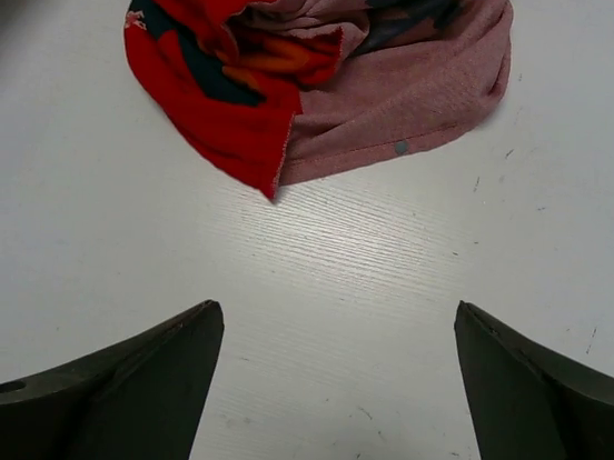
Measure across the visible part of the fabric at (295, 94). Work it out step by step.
Real size ≈ 32.0 cm
Opposite edges: (150, 94), (502, 94)
Size in the image = 502 − 150 = 352 px
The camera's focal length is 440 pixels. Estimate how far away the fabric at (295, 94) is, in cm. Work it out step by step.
Depth = focal length × real size / size in the image = 440 × 32.0 / 352 = 40.0 cm
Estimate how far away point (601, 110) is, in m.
0.420
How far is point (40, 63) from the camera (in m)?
0.422
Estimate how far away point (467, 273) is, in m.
0.395
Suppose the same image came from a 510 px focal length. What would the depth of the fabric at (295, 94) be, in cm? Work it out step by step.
Depth = focal length × real size / size in the image = 510 × 32.0 / 352 = 46.4 cm
